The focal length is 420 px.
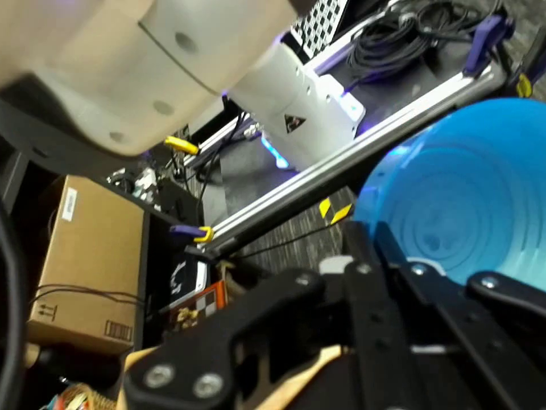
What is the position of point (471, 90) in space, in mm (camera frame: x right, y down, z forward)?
(286, -164, 587)

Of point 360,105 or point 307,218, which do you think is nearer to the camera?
point 360,105

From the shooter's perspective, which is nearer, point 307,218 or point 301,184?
point 301,184

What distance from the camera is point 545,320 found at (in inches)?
3.98

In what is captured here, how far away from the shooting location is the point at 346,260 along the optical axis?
14.0cm

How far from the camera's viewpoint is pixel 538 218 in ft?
0.64

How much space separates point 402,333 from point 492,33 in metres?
0.58

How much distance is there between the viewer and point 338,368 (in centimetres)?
8.9

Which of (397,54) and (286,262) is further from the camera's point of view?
(286,262)

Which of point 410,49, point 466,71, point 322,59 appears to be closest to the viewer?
point 466,71

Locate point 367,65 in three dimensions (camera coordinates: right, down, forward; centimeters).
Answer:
(16.0, -23.7, 69.9)

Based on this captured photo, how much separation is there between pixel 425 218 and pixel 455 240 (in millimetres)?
20

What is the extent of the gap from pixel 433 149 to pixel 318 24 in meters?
0.71

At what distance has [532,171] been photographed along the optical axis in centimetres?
18.9

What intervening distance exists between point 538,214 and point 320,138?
482 mm

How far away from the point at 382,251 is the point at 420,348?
5.0 cm

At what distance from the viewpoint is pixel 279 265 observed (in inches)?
76.53

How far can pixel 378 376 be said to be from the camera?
7.4 centimetres

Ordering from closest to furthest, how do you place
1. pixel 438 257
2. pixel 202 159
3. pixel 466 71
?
pixel 438 257, pixel 466 71, pixel 202 159

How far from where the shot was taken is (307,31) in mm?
846

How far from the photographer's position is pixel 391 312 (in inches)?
3.82

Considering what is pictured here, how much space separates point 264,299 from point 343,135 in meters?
0.59

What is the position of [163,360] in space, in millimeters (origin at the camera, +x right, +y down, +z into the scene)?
(-23, 33, 88)
